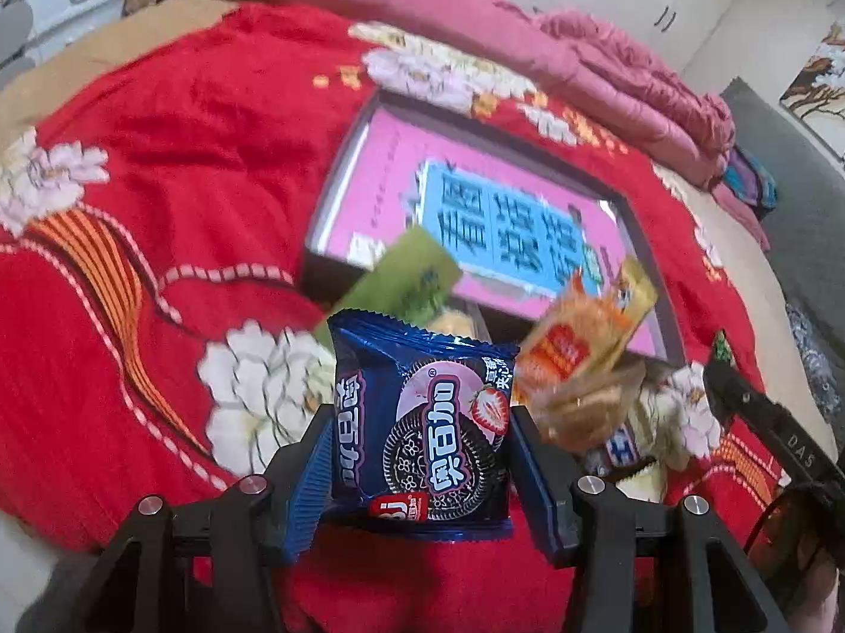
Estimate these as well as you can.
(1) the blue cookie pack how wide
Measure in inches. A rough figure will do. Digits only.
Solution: 2
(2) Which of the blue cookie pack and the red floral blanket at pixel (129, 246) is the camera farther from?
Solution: red floral blanket
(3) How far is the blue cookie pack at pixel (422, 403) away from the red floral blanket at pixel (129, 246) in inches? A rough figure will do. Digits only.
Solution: 8
